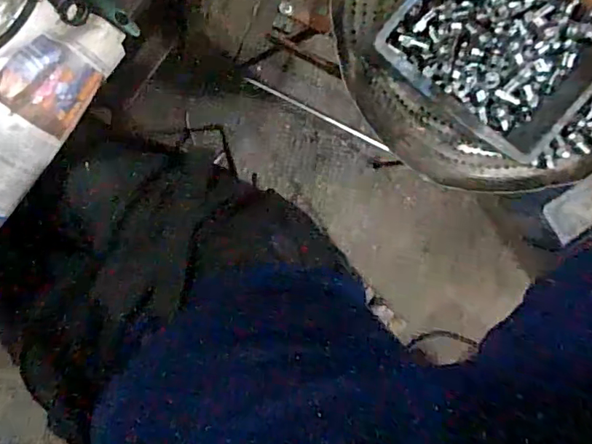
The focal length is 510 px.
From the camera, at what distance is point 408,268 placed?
1.352 m

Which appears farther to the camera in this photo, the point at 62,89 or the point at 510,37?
the point at 510,37

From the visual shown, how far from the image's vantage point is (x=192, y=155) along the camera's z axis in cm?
53.6

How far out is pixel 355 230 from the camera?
1.340 metres

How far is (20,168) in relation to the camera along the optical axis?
47.3cm

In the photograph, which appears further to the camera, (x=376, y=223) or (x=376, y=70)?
(x=376, y=223)

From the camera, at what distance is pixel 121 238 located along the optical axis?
52.4cm

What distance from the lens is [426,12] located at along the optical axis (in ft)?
1.812

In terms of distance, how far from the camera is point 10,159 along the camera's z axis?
0.462 meters

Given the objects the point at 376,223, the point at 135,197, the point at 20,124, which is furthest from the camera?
the point at 376,223

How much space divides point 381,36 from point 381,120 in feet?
0.387

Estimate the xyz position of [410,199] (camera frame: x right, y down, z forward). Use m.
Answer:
(0.263, -0.067, 1.329)

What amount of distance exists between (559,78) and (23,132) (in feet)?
1.845

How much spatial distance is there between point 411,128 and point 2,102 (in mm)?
452

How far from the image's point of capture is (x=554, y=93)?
0.599m

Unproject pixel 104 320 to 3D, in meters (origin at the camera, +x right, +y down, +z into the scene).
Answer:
(-0.199, 0.101, 0.515)

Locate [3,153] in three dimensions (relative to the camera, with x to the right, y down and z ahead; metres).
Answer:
(-0.291, -0.067, 0.456)

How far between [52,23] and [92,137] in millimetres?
130

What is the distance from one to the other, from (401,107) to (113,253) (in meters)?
0.370

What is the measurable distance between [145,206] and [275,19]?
0.892ft

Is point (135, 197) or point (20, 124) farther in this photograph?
point (135, 197)

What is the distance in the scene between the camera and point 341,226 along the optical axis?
133.7cm

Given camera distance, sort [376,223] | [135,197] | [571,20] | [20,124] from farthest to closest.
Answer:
[376,223] → [571,20] → [135,197] → [20,124]
